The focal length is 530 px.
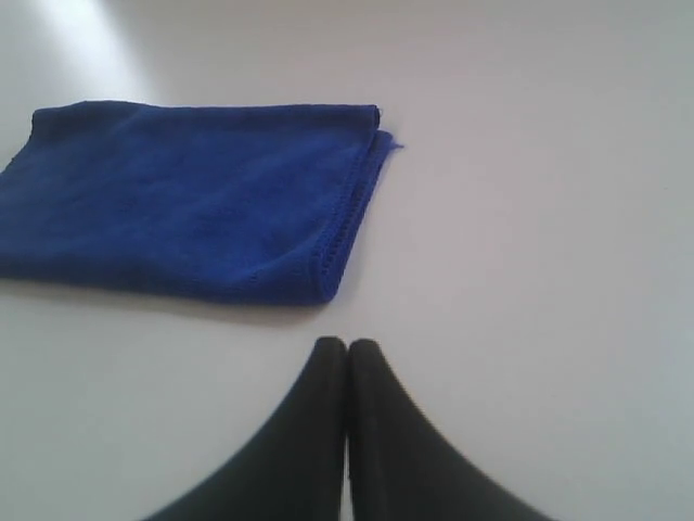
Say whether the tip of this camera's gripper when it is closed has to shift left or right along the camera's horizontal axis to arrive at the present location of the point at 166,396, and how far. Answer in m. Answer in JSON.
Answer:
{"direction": "left", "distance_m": 0.086}

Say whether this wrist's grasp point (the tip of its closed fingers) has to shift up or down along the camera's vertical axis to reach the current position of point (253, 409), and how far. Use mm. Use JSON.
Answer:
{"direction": "down", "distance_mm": 46}

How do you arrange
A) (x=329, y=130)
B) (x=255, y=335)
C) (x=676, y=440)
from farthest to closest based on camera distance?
(x=329, y=130) > (x=255, y=335) > (x=676, y=440)

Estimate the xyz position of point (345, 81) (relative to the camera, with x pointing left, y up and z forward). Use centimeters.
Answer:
(0.0, 12.4, 42.3)

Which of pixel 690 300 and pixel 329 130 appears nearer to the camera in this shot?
pixel 690 300

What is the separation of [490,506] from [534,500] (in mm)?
163

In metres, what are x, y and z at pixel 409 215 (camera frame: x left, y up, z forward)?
(-0.037, 0.014, 0.310)

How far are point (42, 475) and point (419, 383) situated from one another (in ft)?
0.58

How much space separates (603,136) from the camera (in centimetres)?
32.4

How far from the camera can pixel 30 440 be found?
0.26 m

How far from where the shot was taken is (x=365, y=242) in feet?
0.99

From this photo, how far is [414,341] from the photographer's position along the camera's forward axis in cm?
25.4

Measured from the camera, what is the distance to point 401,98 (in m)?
0.39

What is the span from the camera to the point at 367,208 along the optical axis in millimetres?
320

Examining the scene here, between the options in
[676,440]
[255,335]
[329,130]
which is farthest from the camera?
[329,130]

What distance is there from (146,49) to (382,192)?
1.129ft

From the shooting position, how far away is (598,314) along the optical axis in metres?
0.25

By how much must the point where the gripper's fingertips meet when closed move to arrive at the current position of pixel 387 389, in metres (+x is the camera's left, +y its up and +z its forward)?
(-0.008, 0.006, -0.027)

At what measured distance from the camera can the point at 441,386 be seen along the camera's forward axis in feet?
0.77

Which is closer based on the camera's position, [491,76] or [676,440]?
[676,440]

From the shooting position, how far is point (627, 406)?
216 millimetres

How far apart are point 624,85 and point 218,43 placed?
0.35 meters

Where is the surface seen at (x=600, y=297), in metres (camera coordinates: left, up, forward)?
(-0.119, -0.027, 0.251)

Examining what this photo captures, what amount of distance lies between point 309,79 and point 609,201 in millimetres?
251

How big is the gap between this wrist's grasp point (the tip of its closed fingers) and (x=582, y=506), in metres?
0.13

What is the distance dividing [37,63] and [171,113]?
0.860 ft

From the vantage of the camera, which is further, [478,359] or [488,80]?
[488,80]
